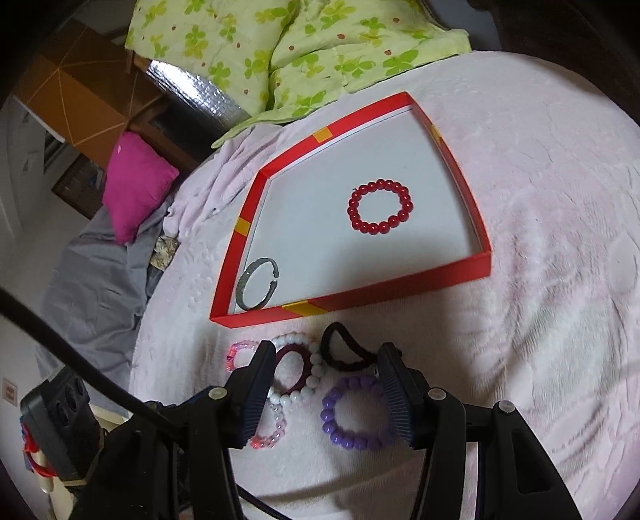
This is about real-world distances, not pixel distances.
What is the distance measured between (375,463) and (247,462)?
0.130 m

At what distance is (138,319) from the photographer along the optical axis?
627 millimetres

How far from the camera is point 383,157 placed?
24.0 centimetres

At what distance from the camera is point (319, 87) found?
0.497m

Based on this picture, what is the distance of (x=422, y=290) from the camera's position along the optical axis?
0.508 ft

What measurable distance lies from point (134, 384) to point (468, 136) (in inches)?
32.20

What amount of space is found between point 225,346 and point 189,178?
0.666 m

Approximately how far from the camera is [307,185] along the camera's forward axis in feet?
0.987

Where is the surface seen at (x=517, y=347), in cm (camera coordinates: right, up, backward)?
(11.1, -3.8, -10.6)

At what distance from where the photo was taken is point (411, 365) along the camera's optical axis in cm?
14.2

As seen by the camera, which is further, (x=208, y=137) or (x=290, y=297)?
(x=208, y=137)

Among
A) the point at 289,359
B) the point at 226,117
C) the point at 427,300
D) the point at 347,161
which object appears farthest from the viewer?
the point at 226,117

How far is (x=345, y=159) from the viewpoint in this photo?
0.277m

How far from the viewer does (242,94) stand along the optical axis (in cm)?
62.9

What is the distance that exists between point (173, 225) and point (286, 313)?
2.156 ft

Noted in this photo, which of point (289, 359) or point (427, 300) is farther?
point (289, 359)

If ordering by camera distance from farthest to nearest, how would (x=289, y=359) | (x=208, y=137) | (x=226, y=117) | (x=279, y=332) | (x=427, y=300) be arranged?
1. (x=208, y=137)
2. (x=226, y=117)
3. (x=279, y=332)
4. (x=289, y=359)
5. (x=427, y=300)

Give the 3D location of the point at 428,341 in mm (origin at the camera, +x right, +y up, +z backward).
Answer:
(66, -38, -142)

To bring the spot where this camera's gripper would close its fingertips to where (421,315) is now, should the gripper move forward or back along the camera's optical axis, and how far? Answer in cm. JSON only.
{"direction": "forward", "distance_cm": 2.4}

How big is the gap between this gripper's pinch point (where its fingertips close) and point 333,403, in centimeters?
5.6

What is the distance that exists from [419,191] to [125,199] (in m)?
0.953

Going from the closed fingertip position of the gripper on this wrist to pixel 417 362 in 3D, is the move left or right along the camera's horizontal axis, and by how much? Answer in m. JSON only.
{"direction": "right", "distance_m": 0.057}

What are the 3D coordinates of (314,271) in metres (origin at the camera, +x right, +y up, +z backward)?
(-0.009, 0.010, -0.224)

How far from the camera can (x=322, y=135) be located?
0.312 m

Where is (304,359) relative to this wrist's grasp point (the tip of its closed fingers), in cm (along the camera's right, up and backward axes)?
(-1.7, -2.5, -5.7)

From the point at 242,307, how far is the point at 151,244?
25.08 inches
